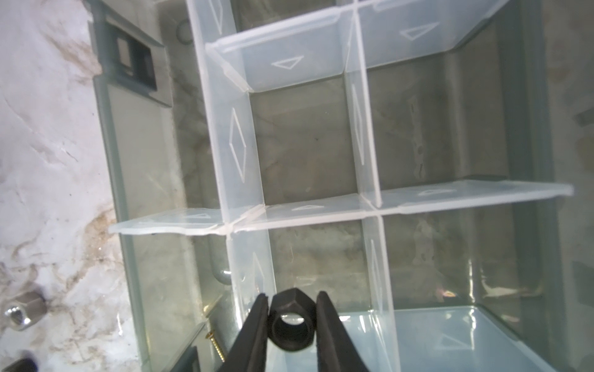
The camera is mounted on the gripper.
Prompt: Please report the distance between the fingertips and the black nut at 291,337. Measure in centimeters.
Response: 1

